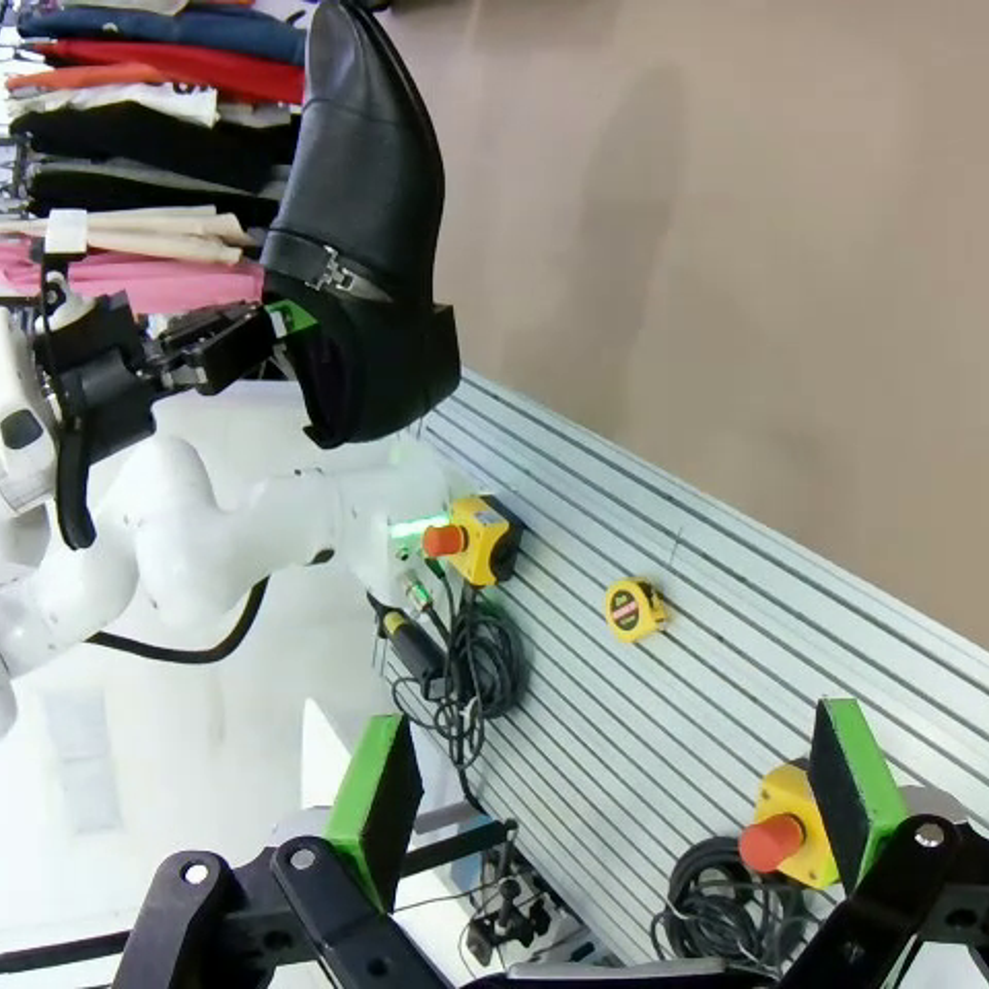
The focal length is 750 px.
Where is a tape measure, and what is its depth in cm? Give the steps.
Pixel: (633, 604)
Opposite edges: (619, 579), (648, 636)
Apparent size = sqrt((648 - 619)^2 + (636 - 579)^2) = 64 px
True size: about 6.1 cm
Depth = focal length * true size / apparent size = 750 * 6.1 / 64 = 71.5 cm
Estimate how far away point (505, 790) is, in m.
0.924
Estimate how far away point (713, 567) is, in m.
0.653
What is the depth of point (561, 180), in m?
0.559
